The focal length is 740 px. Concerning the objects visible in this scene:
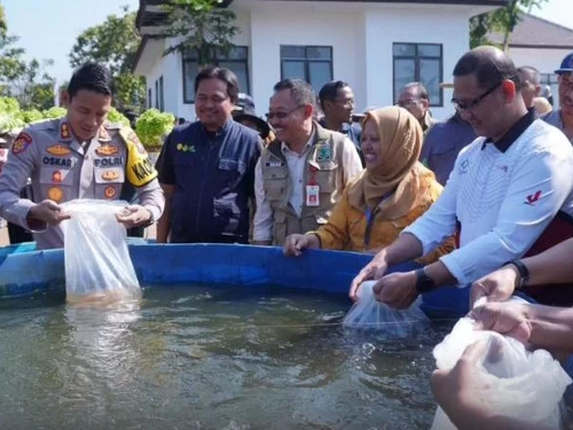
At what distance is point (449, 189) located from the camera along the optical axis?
2926 mm

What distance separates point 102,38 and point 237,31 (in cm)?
2470

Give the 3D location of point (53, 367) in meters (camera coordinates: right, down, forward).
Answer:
(-0.77, 0.50, 2.45)

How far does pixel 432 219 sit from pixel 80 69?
178 cm

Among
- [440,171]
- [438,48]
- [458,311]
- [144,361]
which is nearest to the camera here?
[144,361]

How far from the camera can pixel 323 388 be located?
2.22 m

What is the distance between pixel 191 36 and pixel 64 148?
15.0m

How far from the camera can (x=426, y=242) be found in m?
2.93

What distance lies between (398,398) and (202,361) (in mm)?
719

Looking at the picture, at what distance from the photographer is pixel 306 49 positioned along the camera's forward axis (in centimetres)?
1908

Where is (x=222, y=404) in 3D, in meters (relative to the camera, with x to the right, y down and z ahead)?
(-0.18, 0.53, 2.08)

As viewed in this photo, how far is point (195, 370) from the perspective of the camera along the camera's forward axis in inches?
94.5

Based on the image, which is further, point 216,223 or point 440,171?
point 440,171

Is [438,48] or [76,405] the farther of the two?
[438,48]

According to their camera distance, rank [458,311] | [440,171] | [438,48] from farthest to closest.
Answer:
[438,48]
[440,171]
[458,311]

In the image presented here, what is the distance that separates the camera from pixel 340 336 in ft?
9.20

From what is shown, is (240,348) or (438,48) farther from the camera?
(438,48)

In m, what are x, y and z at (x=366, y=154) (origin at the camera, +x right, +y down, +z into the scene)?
(0.37, -0.28, 3.43)

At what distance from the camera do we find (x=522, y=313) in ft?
5.22

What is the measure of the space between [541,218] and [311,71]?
17.1 m

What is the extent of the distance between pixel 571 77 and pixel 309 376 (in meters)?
2.16

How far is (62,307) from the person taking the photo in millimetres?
3341

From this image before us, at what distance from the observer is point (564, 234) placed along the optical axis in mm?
2571
